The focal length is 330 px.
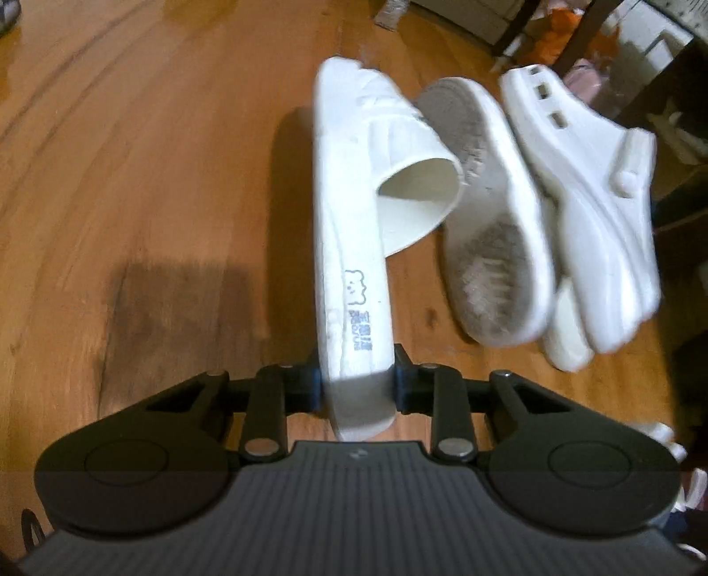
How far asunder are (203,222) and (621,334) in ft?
1.054

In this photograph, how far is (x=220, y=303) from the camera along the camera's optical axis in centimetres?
19.9

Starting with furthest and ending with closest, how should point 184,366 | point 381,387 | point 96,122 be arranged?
point 96,122 > point 184,366 > point 381,387

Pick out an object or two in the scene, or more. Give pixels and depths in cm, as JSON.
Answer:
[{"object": "white slide sandal", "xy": [354, 248], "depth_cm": 13.1}]

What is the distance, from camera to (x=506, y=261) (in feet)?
0.769

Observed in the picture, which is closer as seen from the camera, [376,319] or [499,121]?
[376,319]

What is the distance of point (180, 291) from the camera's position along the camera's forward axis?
190mm

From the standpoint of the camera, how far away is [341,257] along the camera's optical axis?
128 mm

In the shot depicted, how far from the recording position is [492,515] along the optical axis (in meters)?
0.041

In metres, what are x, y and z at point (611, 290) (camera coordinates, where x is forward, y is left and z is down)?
(0.189, -0.186, 0.009)

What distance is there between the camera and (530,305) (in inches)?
8.55

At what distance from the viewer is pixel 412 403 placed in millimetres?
102

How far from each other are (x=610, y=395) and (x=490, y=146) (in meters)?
0.386

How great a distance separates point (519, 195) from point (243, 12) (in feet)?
1.578

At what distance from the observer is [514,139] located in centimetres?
25.9

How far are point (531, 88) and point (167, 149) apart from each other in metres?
0.333

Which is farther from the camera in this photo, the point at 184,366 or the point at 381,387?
the point at 184,366

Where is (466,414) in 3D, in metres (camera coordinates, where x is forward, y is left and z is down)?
(0.073, -0.026, 0.033)
